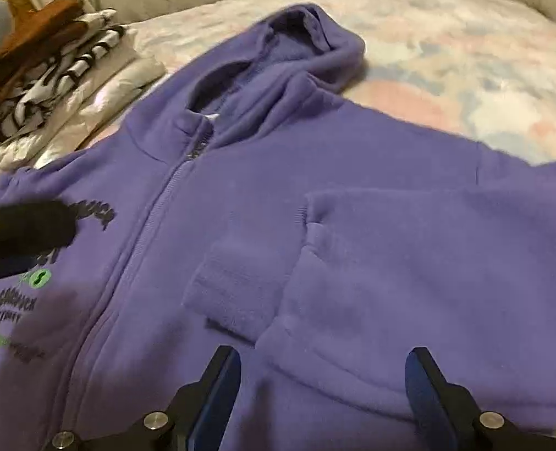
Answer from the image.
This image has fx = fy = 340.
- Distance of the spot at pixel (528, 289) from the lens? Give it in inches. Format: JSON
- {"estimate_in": 5.3}
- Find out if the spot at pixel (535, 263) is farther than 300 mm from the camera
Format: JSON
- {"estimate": false}
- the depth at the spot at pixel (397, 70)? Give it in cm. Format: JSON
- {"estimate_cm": 33.0}
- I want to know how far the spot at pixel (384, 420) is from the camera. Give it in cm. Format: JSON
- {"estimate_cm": 11.8}
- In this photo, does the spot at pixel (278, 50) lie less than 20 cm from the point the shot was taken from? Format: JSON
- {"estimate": false}
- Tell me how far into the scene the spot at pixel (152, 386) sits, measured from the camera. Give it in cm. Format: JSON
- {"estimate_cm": 14.4}
